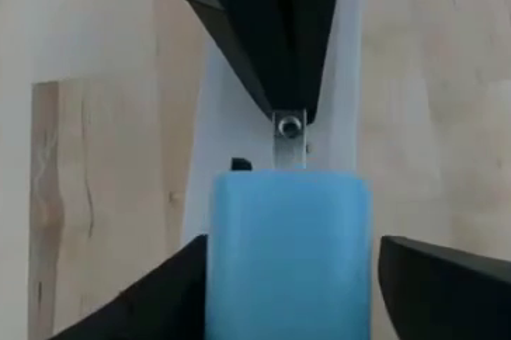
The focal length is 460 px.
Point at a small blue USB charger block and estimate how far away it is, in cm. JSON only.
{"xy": [288, 267], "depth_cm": 7.8}
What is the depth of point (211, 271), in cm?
8.0
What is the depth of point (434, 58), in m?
0.141
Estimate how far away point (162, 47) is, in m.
0.146
